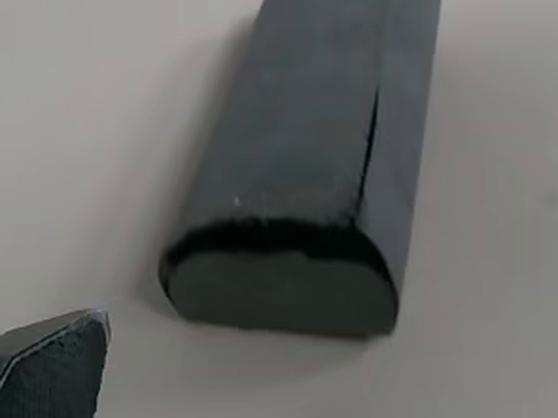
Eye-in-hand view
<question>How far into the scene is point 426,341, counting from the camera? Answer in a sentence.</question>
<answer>I'd say 0.186 m.</answer>
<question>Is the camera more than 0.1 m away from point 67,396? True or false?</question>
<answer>False.</answer>
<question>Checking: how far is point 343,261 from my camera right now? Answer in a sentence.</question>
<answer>The camera is 0.164 m from point 343,261.</answer>
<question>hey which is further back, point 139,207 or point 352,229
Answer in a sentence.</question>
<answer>Point 139,207, it's more distant.</answer>
